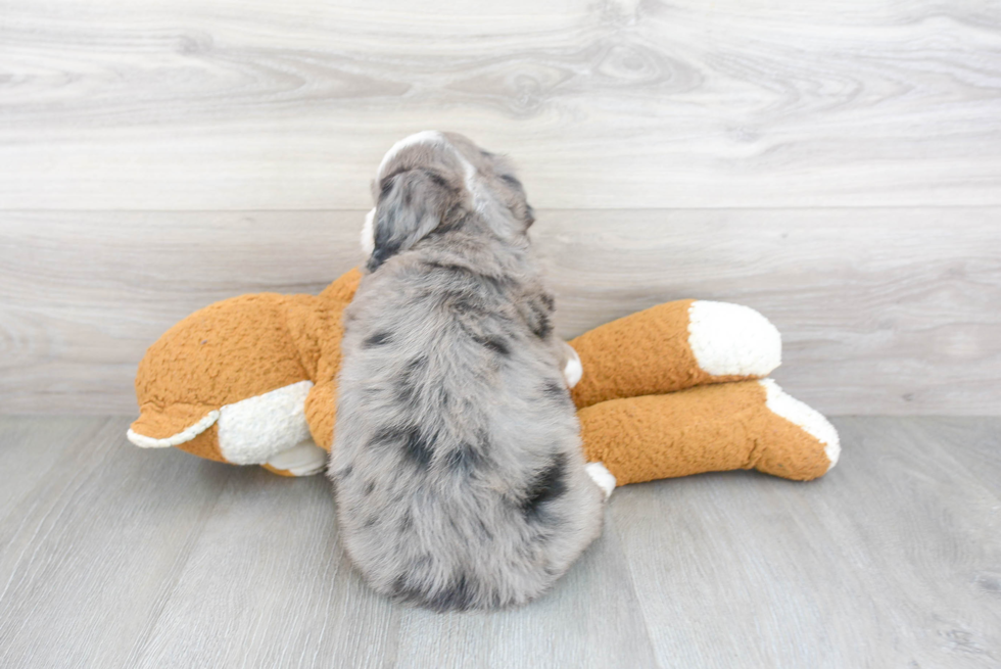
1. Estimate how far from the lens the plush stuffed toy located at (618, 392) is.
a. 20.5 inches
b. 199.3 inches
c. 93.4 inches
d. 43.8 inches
a.
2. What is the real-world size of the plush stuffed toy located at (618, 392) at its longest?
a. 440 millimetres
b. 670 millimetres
a.
